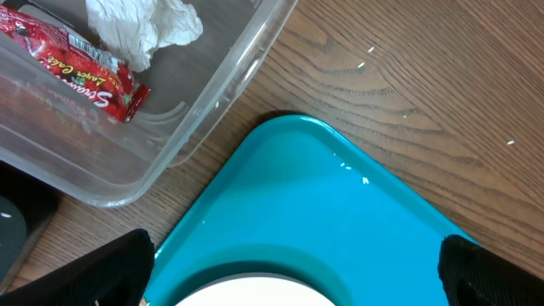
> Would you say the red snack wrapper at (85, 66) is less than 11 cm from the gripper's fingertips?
No
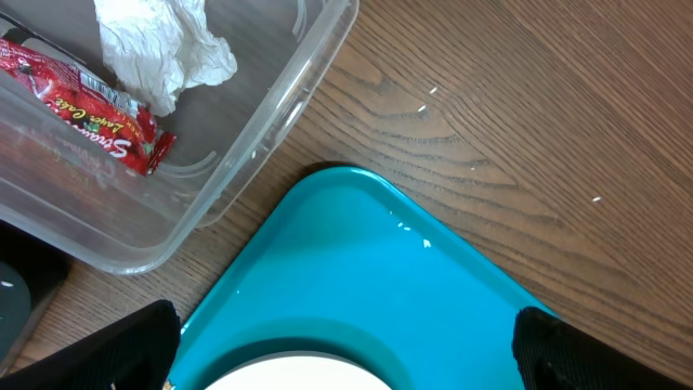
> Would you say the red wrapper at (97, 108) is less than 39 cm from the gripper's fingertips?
Yes
